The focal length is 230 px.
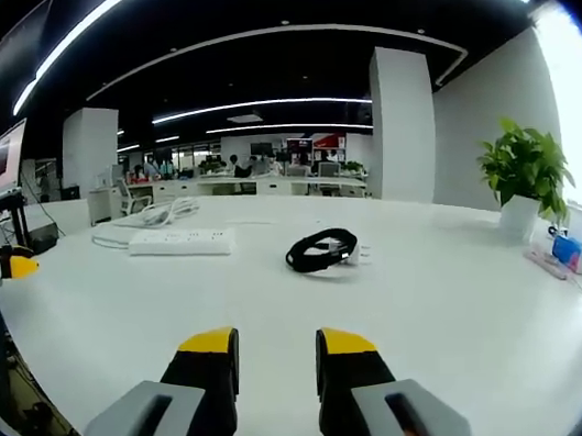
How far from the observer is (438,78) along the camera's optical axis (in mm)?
2615

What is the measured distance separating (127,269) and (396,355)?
15.23 inches

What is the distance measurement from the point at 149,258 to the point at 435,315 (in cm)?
44.0

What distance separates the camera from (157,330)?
181 millimetres

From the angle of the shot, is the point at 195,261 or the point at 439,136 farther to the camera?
the point at 439,136

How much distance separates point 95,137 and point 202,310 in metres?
5.743

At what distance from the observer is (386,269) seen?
0.331m

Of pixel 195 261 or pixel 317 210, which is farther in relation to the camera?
pixel 317 210

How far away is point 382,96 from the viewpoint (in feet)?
7.856

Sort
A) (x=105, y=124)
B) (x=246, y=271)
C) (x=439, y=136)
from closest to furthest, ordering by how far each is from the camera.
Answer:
(x=246, y=271) < (x=439, y=136) < (x=105, y=124)

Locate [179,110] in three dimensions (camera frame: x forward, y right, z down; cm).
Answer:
(485.1, -269.3, -272.9)

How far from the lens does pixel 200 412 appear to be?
44 mm

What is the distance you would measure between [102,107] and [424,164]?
21.371 feet

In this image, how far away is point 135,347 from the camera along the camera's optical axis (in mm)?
151

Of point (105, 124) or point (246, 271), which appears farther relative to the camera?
point (105, 124)

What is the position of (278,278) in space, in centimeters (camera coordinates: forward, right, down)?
(30.7, -1.6, 8.2)

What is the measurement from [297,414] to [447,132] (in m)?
3.947

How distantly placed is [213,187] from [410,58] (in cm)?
330.2

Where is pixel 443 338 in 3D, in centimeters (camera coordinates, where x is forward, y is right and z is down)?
(16.8, 15.3, 11.4)

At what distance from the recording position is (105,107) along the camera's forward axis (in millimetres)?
3757

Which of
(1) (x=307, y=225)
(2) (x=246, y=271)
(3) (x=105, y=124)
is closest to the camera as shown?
(2) (x=246, y=271)

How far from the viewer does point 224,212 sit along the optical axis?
759mm

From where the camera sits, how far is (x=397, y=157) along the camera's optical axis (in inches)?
99.94
